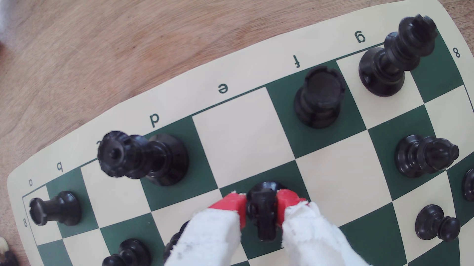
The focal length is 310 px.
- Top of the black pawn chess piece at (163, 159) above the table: 52 millimetres
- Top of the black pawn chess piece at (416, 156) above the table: 44 millimetres
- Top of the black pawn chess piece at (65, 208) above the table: 34 millimetres
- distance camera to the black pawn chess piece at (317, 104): 106 millimetres
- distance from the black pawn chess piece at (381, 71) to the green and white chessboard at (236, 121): 71 millimetres
